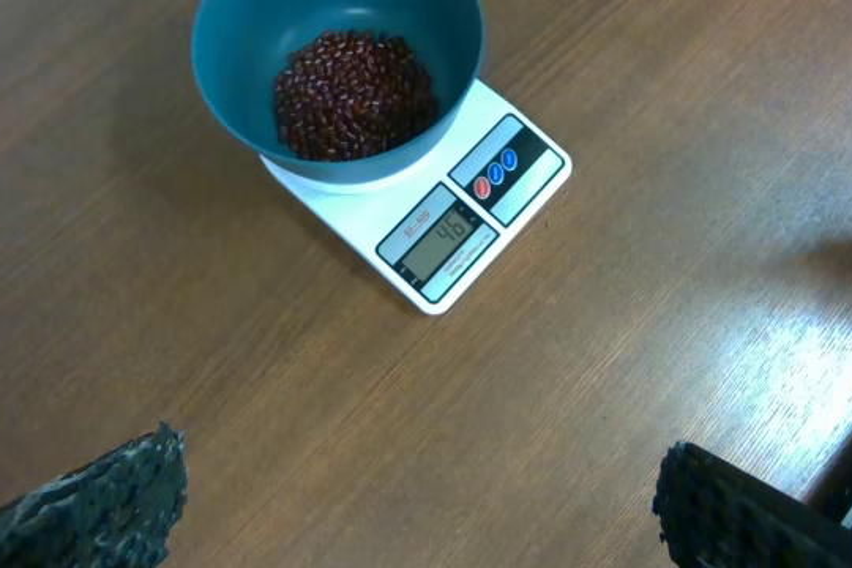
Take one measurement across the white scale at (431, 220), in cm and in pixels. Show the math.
True size ≈ 15.2 cm
Opposite edges: (348, 242), (488, 88)
Size in pixels = √((488 − 348)² + (242 − 88)²) = 208 px
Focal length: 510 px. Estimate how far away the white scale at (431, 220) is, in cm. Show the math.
Depth = focal length × true size ÷ size in pixels = 510 × 15.2 ÷ 208 = 37.3 cm
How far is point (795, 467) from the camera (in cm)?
32.6
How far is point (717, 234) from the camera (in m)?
0.37
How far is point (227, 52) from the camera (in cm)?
31.6
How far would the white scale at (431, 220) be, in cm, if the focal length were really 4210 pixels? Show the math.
Depth = focal length × true size ÷ size in pixels = 4210 × 15.2 ÷ 208 = 307.7 cm
